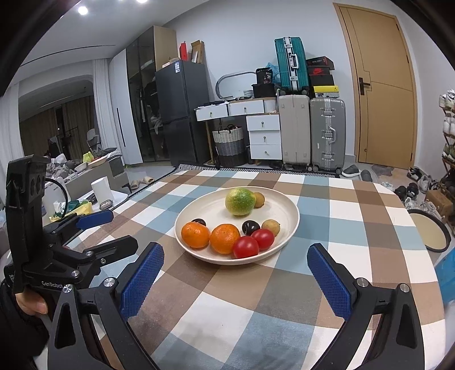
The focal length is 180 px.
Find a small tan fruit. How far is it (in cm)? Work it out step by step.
Pixel: (270, 225)
Opposite edges: (264, 221), (279, 231)
Apparent size = sqrt((279 - 264)^2 + (231 - 221)^2) = 18 px
Physical size: about 2.6 cm
Distance = focal length * physical size / apparent size = 180 * 2.6 / 18 = 26.0 cm
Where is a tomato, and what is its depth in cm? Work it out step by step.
Pixel: (245, 247)
Opposite edges: (232, 249), (258, 244)
Apparent size = sqrt((258 - 232)^2 + (249 - 244)^2) = 26 px
Physical size: about 3.1 cm
Distance = focal length * physical size / apparent size = 180 * 3.1 / 26 = 21.5 cm
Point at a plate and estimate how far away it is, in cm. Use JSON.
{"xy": [209, 207], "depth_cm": 33.9}
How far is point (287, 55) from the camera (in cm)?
120.6
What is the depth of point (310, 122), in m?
1.430
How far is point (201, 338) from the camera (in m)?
0.127
